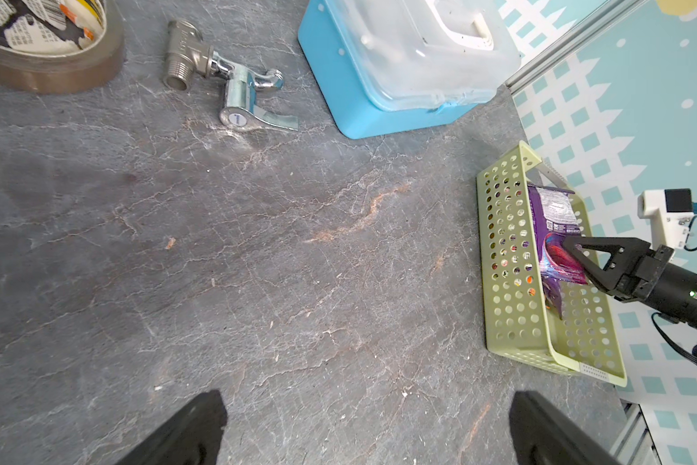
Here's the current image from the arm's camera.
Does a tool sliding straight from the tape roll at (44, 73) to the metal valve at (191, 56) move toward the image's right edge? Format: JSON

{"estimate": "yes"}

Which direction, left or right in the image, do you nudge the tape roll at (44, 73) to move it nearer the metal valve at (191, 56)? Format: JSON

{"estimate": "right"}

